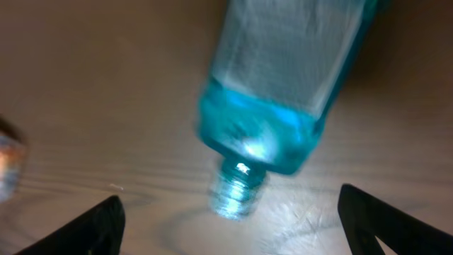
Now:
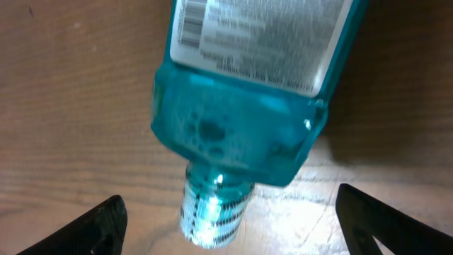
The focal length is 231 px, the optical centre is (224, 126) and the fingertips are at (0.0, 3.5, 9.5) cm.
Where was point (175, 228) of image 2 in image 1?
[198, 210]
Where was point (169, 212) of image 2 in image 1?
[192, 198]
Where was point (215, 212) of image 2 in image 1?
[238, 192]
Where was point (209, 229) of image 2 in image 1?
[233, 205]
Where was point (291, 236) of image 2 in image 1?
[291, 216]
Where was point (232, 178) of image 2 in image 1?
[253, 168]
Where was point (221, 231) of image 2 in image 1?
[241, 208]
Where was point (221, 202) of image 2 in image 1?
[244, 186]
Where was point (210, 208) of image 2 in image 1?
[235, 190]
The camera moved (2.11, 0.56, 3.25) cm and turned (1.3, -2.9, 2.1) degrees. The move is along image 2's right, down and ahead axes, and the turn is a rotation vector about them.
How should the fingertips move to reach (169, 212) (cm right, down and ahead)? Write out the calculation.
Same point in image 1: (192, 198)
Lens distortion: small
With the camera's turn undone = (192, 198) rotated by (-1.3, 2.9, -2.1) degrees = (206, 204)
Shift in x = 206 − 169 = 37 px
Pixels from centre = 206 − 224 = -18 px
Depth = (focal length × move right − pixels from centre × move ahead) ÷ shift = (231 × 2.11 − (-18) × 3.25) ÷ 37 = (487.41 − (-58.5)) ÷ 37 = 545.91 ÷ 37 = 14.8 cm
Right of the camera = (x − centre x) × depth ÷ focal length = (169 − 224) × 14.8 ÷ 231 = -3.5 cm
Down from the camera = (y − centre y) × depth ÷ focal length = (212 − 126) × 14.8 ÷ 231 = 5.5 cm
From the fingertips = (right, down, depth) − fingertips = (-3.5, 5.5, 14.8) − (0.0, 3.5, 9.5) = (-3.5, 2.0, 5.3) cm
Would the fingertips close on that exact spot? no
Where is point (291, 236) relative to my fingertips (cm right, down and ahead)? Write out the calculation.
Same point in image 1: (291, 216)
Lens distortion: small
With the camera's turn undone = (291, 216) rotated by (-1.3, 2.9, -2.1) degrees = (308, 221)
Shift in x = 308 − 291 = 17 px
Pixels from centre = 308 − 224 = 84 px
Depth = (focal length × move right − pixels from centre × move ahead) ÷ shift = (231 × 2.11 − 84 × 3.25) ÷ 17 = (487.41 − 273) ÷ 17 = 214.41 ÷ 17 = 12.6 cm
Right of the camera = (x − centre x) × depth ÷ focal length = (291 − 224) × 12.6 ÷ 231 = 3.7 cm
Down from the camera = (y − centre y) × depth ÷ focal length = (236 − 126) × 12.6 ÷ 231 = 6.0 cm
From the fingertips = (right, down, depth) − fingertips = (3.7, 6.0, 12.6) − (0.0, 3.5, 9.5) = (3.7, 2.5, 3.1) cm
Would the fingertips close on that exact spot? no
